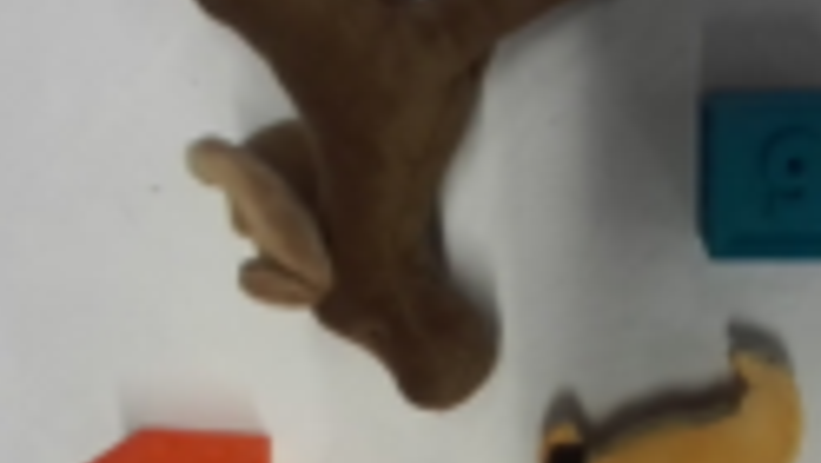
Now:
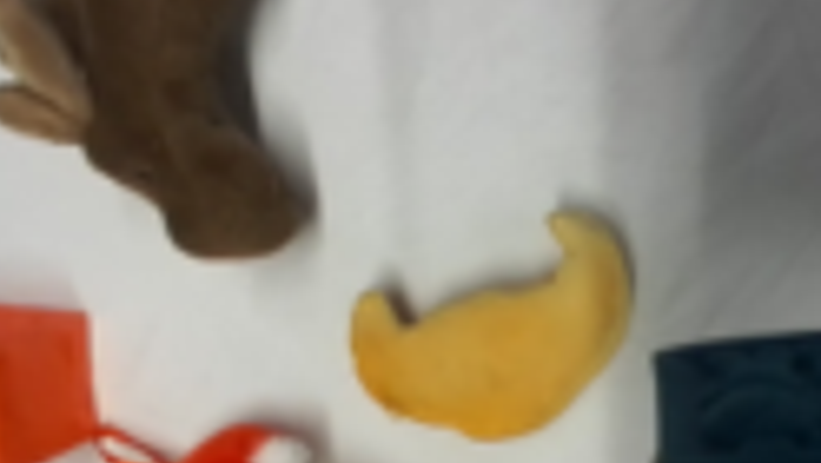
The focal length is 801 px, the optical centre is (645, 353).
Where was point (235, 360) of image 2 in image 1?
out of view
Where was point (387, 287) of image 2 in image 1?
[565, 408]
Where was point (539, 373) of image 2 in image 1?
out of view
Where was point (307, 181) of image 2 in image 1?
[495, 315]
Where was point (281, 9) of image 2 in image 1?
[474, 160]
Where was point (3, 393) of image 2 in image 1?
out of view
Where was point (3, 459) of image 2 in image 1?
out of view
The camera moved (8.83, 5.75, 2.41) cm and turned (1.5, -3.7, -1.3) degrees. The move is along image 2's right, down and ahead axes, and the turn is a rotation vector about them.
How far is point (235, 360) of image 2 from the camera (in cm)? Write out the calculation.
Match in image 1: out of view, so can't triangulate
Depth ≈ 32.5 cm
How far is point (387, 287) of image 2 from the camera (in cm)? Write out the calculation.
Match in image 1: (565, 408)
Lens distortion: small
With the camera's turn undone = (565, 408) rotated by (-1.5, 3.7, 1.3) degrees = (615, 428)
Parallax in x = 615 - 387 = 228 px
Pixels from centre = 615 - 645 = -30 px
Depth = (focal length · move right - pixels from centre · move ahead) / parallax = (801 · 8.83 - (-30) · 2.41) / 228 = (7072.83 - (-72.3)) / 228 = 7145.13 / 228 = 31.3 cm
